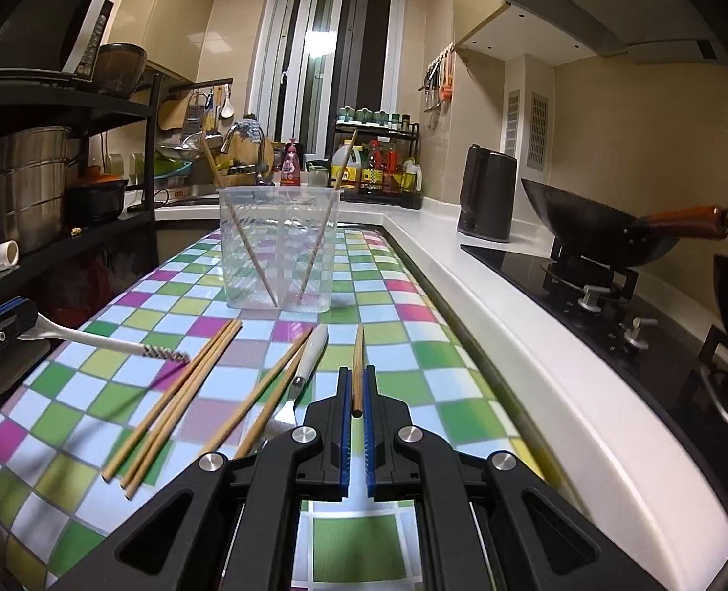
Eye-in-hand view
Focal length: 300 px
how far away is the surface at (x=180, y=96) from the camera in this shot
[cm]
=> 112.4
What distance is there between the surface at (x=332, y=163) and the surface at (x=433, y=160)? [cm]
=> 45.4
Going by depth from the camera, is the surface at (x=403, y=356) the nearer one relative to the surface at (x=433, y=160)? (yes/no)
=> yes
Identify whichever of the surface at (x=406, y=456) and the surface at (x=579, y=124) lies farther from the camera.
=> surface at (x=579, y=124)
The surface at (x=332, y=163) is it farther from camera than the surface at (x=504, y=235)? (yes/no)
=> yes
